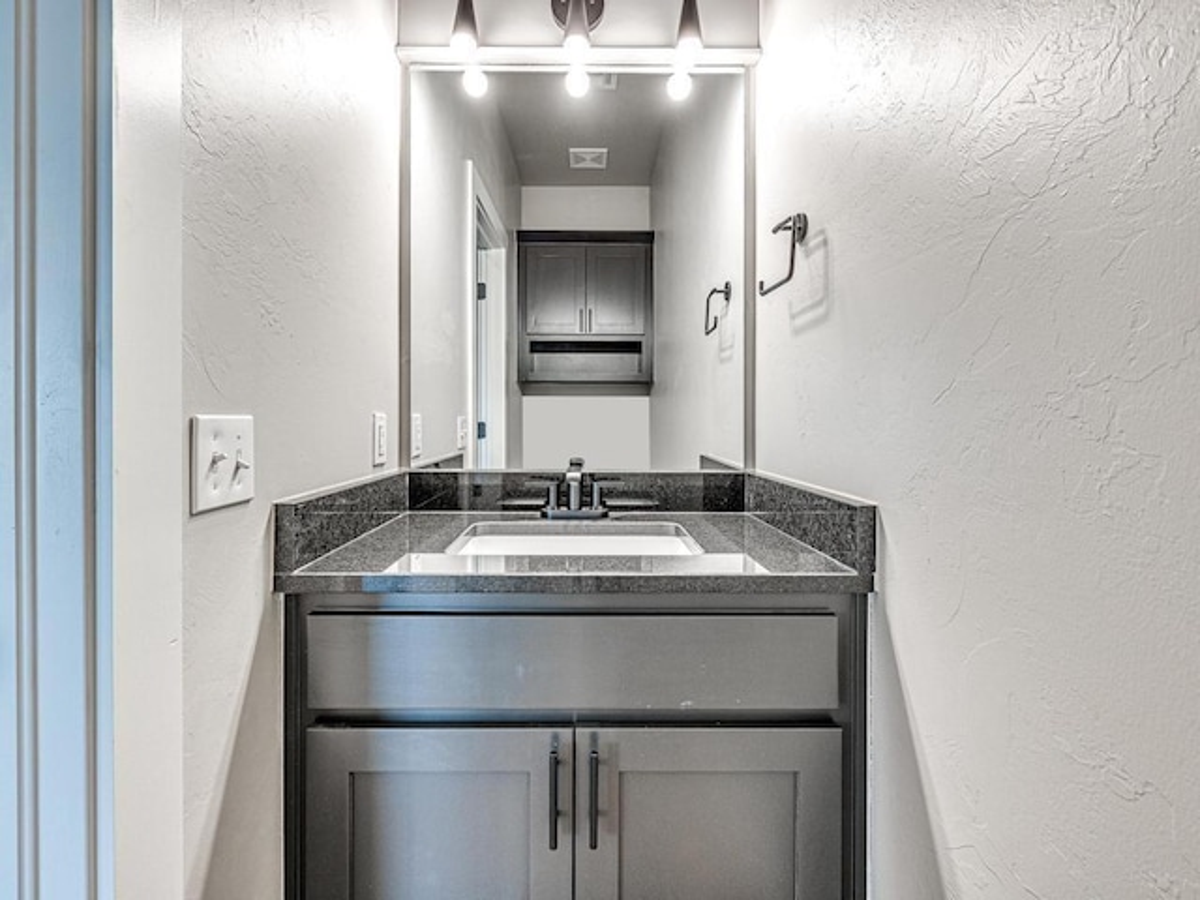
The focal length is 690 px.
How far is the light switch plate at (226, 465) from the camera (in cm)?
77.1
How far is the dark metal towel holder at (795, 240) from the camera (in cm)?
124.9
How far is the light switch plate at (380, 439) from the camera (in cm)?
139.3
